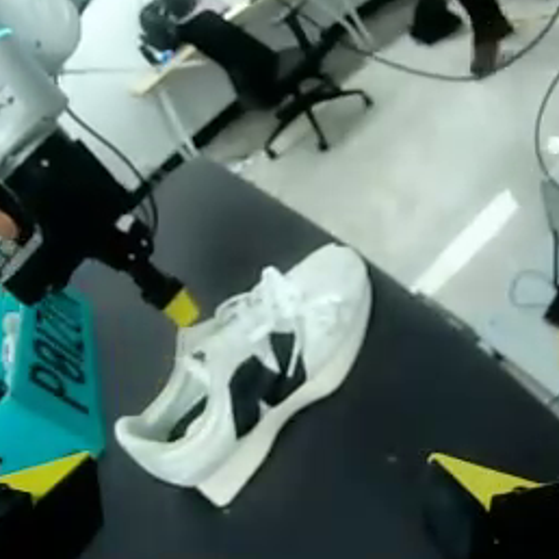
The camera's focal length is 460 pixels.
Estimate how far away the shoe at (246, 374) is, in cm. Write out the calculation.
True span ≈ 27.5 cm
Endpoints: (153, 474), (358, 256)
Span in the image = sqrt((358 - 153)^2 + (474 - 256)^2) = 299 px
Distance = focal length * true span / span in the image = 460 * 27.5 / 299 = 42.3 cm
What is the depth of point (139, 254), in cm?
33.2
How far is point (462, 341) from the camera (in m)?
0.370
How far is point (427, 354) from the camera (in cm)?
38.4
